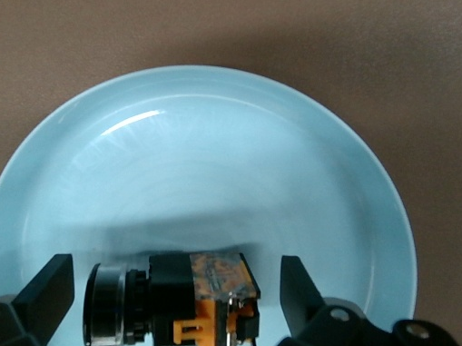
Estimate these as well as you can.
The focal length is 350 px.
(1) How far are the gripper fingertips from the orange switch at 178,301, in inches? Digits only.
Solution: 1.2
